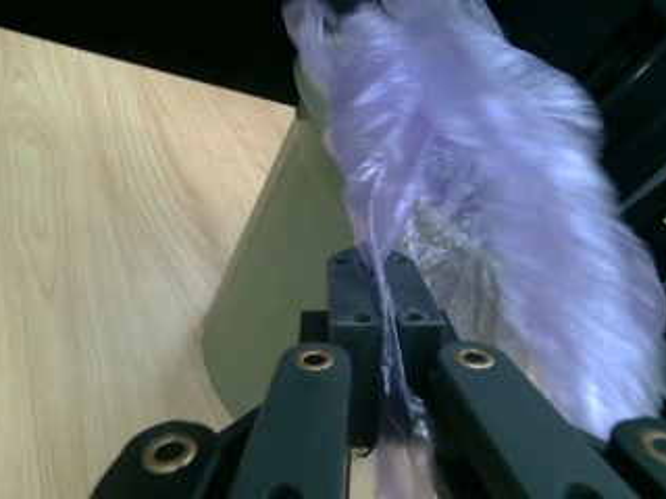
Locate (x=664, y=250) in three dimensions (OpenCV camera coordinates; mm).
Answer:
(1297, 4, 1770)

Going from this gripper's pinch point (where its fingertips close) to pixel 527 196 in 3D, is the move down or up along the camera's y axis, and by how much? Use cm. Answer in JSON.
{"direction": "up", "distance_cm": 2.3}

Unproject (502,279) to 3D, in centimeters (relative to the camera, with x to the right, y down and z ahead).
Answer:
(4.9, 0.9, 13.2)

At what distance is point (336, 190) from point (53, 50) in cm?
42.0

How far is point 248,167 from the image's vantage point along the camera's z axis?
1.586ft

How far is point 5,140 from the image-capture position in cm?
33.5

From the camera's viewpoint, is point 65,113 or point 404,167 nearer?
point 404,167

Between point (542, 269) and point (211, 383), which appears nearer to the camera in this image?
point (542, 269)

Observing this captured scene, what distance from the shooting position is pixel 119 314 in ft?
0.940

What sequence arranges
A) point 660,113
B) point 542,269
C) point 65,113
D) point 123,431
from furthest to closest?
point 660,113, point 65,113, point 123,431, point 542,269

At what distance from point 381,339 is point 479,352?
17 millimetres

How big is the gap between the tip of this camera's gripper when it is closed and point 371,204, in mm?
19

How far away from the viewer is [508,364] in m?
0.067

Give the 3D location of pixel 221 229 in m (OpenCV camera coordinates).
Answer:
(-0.097, -0.017, 0.393)

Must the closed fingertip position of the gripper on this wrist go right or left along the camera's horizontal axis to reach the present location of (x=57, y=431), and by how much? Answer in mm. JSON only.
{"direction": "left", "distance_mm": 147}

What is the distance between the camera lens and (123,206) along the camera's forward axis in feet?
1.155

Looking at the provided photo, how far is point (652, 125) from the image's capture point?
1821mm

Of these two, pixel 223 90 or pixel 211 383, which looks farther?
pixel 223 90

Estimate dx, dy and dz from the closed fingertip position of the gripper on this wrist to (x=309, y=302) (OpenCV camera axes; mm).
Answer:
(-19, 19, 104)

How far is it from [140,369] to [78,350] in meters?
0.036

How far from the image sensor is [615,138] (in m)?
1.893

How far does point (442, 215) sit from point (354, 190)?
0.032 metres

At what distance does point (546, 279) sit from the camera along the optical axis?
0.430ft

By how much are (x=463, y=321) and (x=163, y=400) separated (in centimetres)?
20.4

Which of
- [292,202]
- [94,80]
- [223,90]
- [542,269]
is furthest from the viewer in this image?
[223,90]

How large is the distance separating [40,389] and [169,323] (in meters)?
0.085

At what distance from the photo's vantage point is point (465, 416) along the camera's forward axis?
6.0cm
